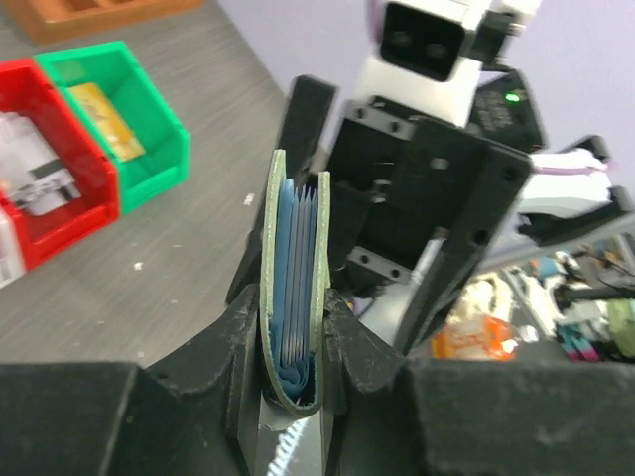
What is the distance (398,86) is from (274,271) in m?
0.15

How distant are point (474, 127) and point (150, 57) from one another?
1.818 feet

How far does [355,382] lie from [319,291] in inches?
2.09

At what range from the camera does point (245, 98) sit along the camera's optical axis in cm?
78.2

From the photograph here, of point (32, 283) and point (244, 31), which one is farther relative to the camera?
point (244, 31)

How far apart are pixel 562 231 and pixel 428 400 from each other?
1.805ft

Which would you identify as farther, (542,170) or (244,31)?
(244,31)

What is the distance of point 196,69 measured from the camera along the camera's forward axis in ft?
2.33

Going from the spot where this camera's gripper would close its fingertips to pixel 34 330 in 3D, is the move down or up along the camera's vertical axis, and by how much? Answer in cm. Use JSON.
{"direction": "down", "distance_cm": 7.3}

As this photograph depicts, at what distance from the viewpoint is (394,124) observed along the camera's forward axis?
22.7cm

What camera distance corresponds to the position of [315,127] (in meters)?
0.21

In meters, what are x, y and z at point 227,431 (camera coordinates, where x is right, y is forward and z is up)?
(-0.017, 0.078, -0.036)

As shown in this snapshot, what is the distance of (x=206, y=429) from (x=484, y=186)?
177mm

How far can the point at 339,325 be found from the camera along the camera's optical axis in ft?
0.34

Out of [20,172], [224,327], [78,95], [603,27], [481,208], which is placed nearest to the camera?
[224,327]

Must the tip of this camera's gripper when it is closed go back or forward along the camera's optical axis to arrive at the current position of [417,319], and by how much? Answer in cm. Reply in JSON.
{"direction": "forward", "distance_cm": 4.7}

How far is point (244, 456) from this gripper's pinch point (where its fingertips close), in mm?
62

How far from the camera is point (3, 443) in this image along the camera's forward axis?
0.095 ft

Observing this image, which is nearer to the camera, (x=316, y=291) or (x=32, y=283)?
(x=316, y=291)

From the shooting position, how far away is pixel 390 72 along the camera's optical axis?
224 mm

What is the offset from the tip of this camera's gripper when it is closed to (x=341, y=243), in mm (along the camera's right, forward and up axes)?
(24, 100, 16)

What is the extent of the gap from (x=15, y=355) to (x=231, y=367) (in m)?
0.42

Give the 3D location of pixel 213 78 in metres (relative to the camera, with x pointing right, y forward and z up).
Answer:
(-0.180, 0.735, 0.276)

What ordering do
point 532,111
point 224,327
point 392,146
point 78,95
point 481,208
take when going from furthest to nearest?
point 78,95 > point 532,111 > point 392,146 > point 481,208 > point 224,327

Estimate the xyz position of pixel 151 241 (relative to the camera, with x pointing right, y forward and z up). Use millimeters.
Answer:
(-213, 538, -4)

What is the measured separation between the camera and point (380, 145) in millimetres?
234

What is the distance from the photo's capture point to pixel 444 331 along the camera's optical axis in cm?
96.5
